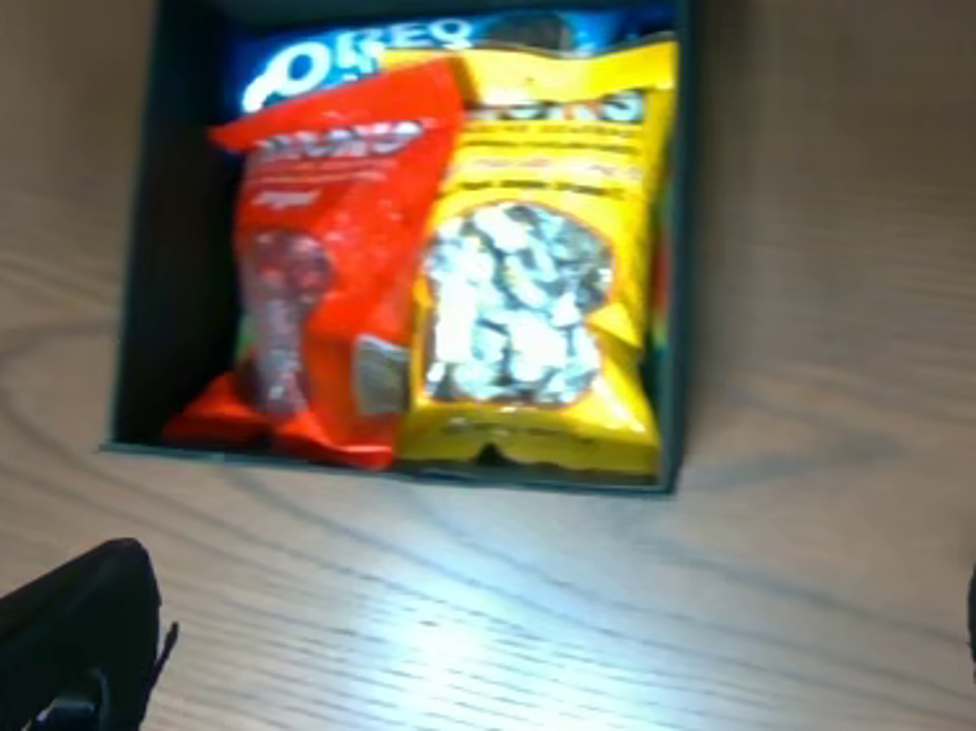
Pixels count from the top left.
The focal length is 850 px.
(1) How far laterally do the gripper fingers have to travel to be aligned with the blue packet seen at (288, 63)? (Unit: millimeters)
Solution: Left by 106 mm.
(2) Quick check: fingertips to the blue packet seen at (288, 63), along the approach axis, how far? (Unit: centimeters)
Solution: 27.2 cm.
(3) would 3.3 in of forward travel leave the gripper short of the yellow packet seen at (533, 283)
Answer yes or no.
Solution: Yes.
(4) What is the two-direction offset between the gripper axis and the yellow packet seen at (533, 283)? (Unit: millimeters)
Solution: Left by 7 mm; down by 50 mm.
